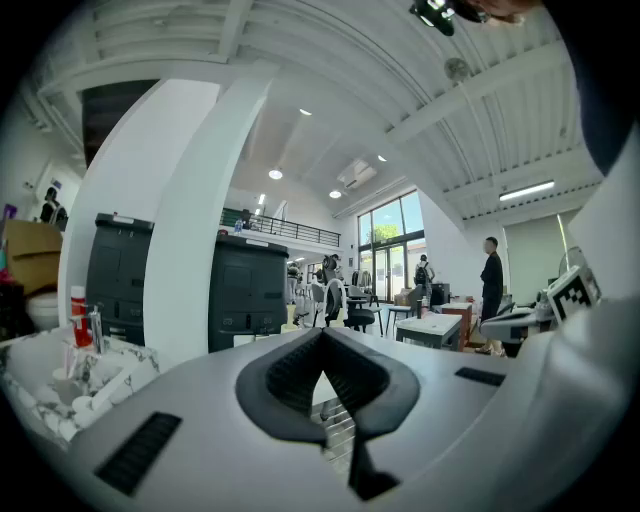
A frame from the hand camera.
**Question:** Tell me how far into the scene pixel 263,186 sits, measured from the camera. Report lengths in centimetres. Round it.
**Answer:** 555

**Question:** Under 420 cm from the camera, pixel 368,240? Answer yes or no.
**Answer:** no

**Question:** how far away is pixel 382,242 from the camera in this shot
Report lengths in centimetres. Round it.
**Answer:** 596

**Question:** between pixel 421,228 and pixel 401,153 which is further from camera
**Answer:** pixel 421,228

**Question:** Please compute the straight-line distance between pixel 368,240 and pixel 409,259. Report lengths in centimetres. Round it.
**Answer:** 214

